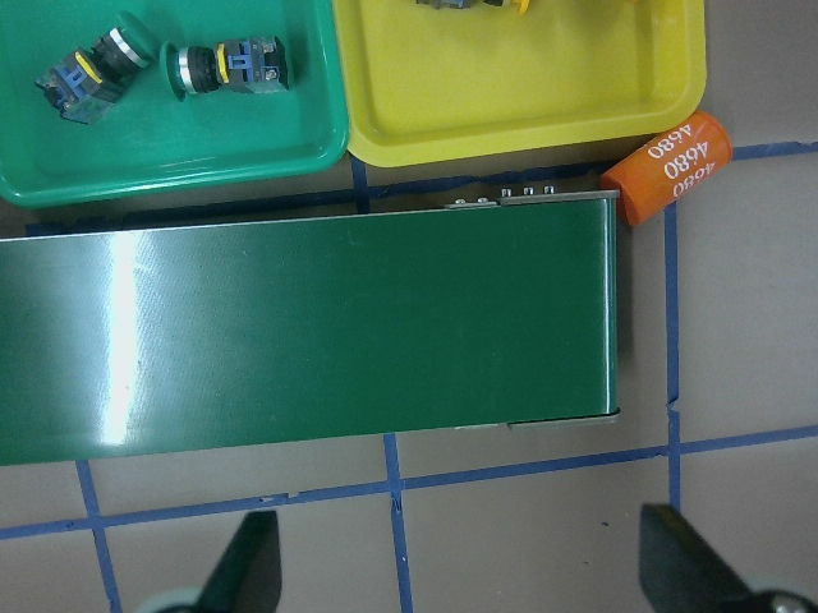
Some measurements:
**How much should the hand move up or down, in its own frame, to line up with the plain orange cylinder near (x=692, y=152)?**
up: 13.7 cm

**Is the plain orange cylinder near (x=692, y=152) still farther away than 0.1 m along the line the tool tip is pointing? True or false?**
true

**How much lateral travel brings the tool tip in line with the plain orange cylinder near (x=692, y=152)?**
right: 18.4 cm

